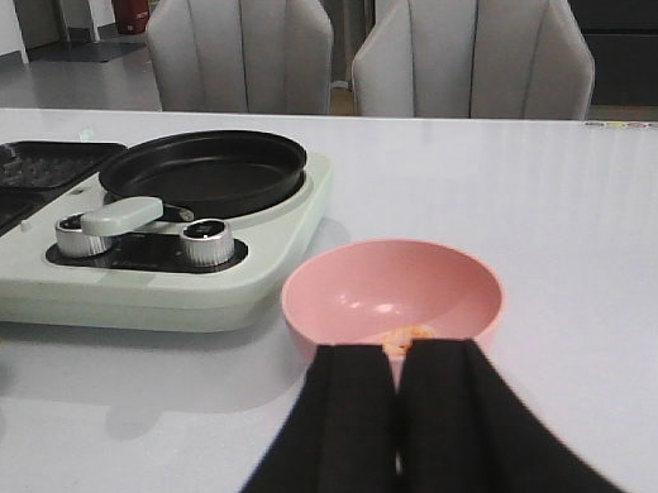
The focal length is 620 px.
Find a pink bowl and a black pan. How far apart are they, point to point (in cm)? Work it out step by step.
Pink bowl: at (365, 290), depth ≈ 42.1 cm
Black pan: at (210, 173), depth ≈ 55.5 cm
Offset in the image plane ≈ 16.7 cm
Depth offset = 55.5 - 42.1 = 13.4 cm
Straight-line distance = sqrt(offset in the image plane^2 + depth offset^2) = sqrt(16.7^2 + 13.4^2) = 21.4 cm
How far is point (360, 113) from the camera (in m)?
1.271
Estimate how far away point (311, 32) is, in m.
1.666
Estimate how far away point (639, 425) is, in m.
0.352
